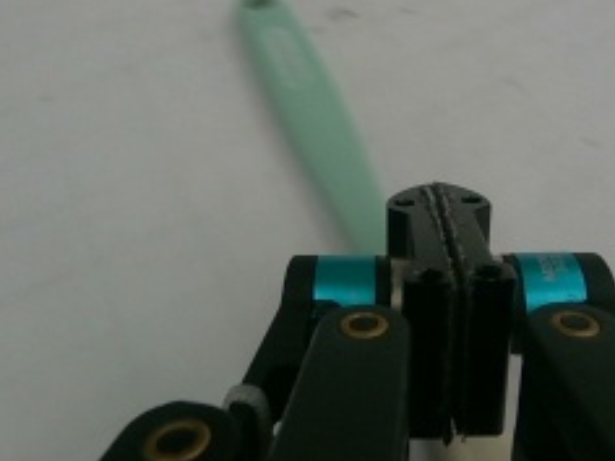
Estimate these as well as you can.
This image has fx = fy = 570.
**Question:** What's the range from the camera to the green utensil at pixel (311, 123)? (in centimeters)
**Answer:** 15.1 centimeters

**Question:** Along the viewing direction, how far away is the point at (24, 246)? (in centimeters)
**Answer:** 14.4 centimeters

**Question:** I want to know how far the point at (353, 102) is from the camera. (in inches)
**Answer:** 6.0 inches

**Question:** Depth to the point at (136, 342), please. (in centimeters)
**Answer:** 12.8 centimeters

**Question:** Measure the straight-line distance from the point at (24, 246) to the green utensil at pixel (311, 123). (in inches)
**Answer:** 3.0 inches

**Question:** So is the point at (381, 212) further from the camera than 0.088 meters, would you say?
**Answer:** Yep

